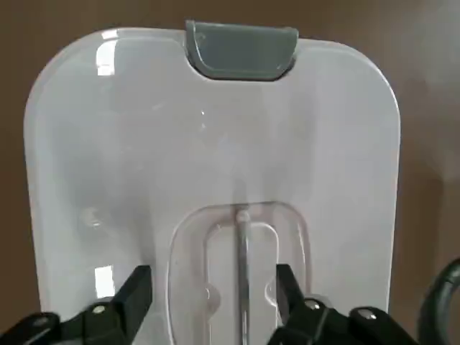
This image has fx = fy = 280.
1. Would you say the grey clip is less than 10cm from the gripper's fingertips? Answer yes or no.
No.
